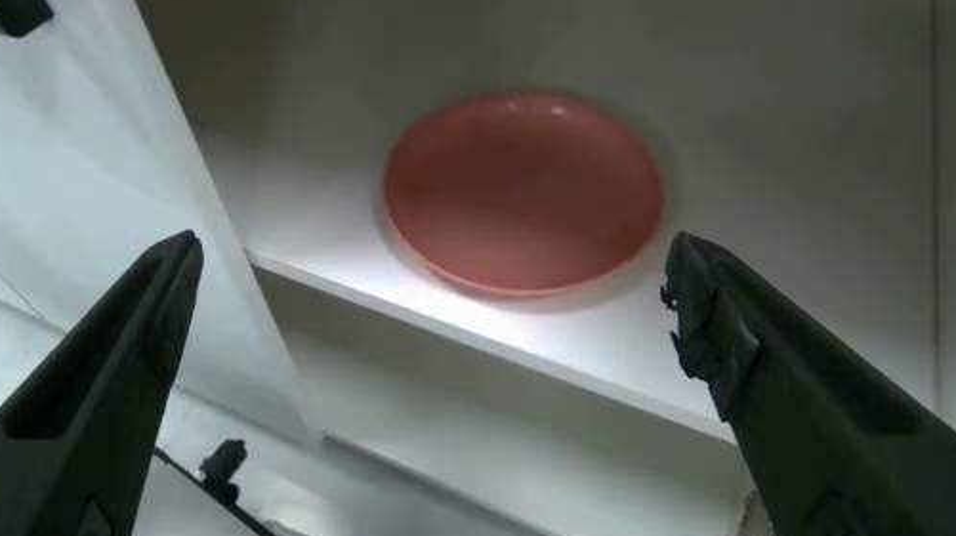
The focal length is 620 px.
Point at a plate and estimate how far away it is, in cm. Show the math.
Pixel: (523, 191)
Edges: (384, 194), (663, 194)
Apparent span = 663 − 384 = 279 px
Real span ≈ 16.2 cm
Depth = focal length × real span / apparent span = 620 × 16.2 / 279 = 36.0 cm
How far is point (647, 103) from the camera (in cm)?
42.9
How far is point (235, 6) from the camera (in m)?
0.530
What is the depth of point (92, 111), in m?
0.279
